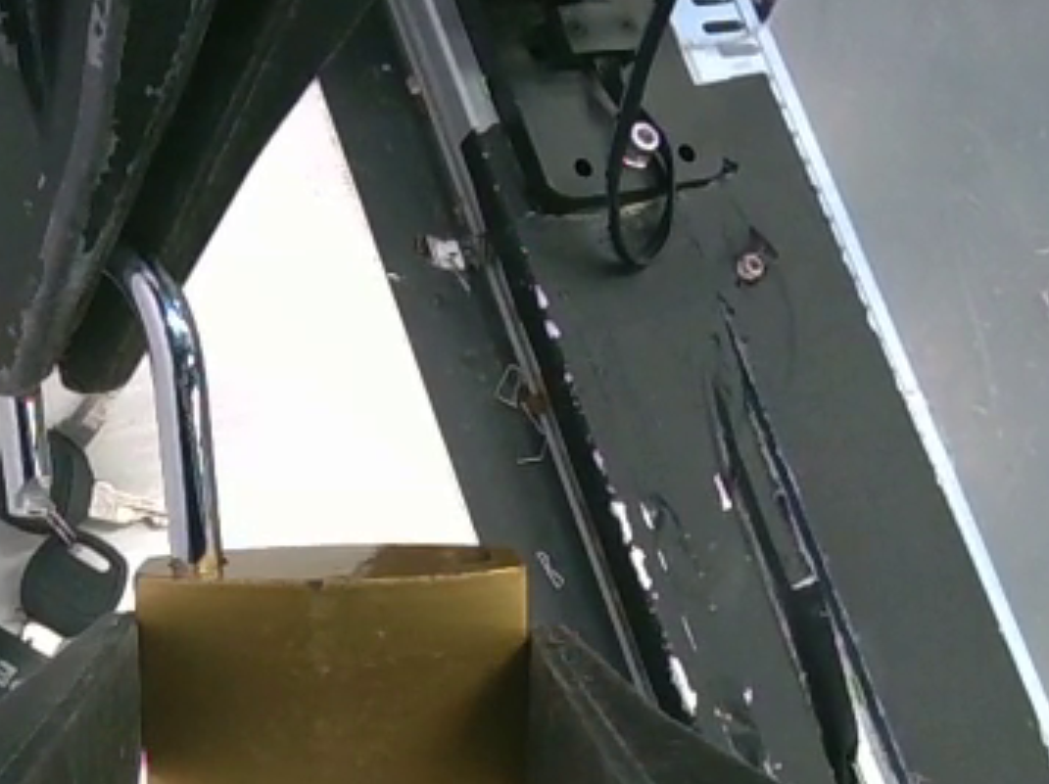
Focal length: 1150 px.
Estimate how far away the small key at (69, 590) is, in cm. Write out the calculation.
Physical size ≈ 2.3 cm
Endpoints: (50, 630), (96, 538)
Size in pixels = √((96 − 50)² + (630 − 538)²) = 103 px
Depth = focal length × physical size / size in pixels = 1150 × 2.3 / 103 = 25.7 cm
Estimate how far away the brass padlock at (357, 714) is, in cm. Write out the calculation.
Physical size ≈ 4.6 cm
Endpoints: (145, 714), (524, 714)
Size in pixels = 524 − 145 = 379 px
Depth = focal length × physical size / size in pixels = 1150 × 4.6 / 379 = 14.0 cm
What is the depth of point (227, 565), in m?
0.144
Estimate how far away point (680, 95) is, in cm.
36.8
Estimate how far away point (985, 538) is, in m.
0.368
